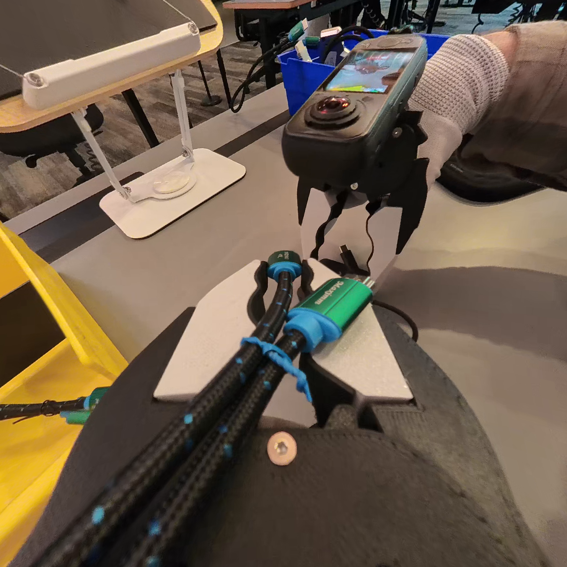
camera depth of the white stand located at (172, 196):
39.0 centimetres.
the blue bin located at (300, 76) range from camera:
44.6 centimetres.
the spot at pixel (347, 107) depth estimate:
10.2 centimetres.
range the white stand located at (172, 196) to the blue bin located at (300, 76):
33.1 centimetres.
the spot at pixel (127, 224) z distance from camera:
36.8 centimetres.
